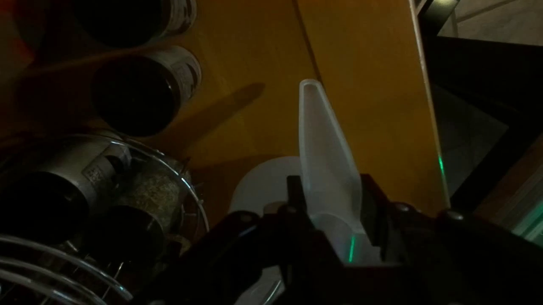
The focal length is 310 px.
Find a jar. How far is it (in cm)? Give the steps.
Pixel: (146, 84)
Endpoints: (140, 55), (156, 133)
Size in pixels = sqrt((156 - 140)**2 + (133 - 55)**2) = 80 px
Actual size ~ 4.3 cm
Depth = focal length * actual size / size in pixels = 310 * 4.3 / 80 = 16.7 cm
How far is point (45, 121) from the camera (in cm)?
26.1
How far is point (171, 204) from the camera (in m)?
0.223
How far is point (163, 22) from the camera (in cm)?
15.6
